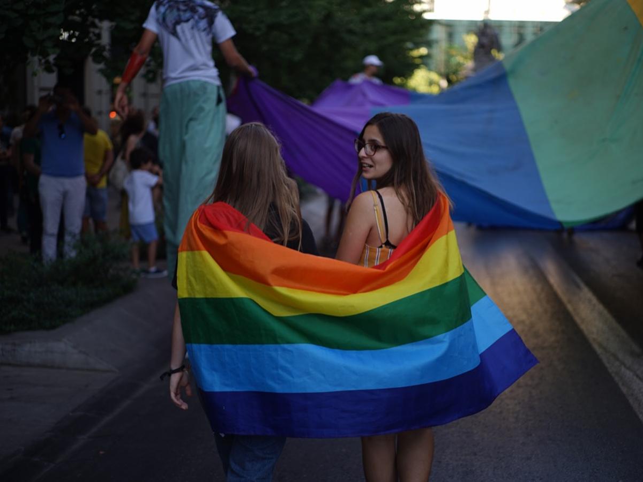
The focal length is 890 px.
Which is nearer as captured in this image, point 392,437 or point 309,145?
point 392,437

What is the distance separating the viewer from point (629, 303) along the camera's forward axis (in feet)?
28.7

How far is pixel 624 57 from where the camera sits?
6846mm

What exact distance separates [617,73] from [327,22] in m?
11.3

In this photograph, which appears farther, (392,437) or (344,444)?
(344,444)

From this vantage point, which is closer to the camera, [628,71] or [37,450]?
[37,450]

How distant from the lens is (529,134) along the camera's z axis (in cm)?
721

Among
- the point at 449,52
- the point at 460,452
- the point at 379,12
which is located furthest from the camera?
the point at 449,52

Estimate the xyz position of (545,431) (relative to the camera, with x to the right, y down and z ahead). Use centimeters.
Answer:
(128, 109, 508)

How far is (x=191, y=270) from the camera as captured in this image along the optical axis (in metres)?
3.29

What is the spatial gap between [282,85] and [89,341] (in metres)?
11.6

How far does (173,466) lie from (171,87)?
309cm

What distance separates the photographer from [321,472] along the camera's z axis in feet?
15.1

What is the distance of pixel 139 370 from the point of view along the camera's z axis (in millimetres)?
6593

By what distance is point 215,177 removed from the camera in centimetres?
679

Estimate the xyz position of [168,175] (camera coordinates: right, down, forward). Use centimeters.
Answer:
(-117, -50, 685)

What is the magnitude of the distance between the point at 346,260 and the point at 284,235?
0.32m

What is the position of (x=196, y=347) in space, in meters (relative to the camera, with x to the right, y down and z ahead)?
(-0.46, 0.39, 3.29)

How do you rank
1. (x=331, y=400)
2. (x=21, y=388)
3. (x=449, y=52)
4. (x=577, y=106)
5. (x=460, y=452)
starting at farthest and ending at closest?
1. (x=449, y=52)
2. (x=577, y=106)
3. (x=21, y=388)
4. (x=460, y=452)
5. (x=331, y=400)

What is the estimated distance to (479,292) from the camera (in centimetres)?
364

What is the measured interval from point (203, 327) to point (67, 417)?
101 inches

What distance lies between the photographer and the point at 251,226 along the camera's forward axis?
3243mm

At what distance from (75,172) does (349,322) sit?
6.43 metres
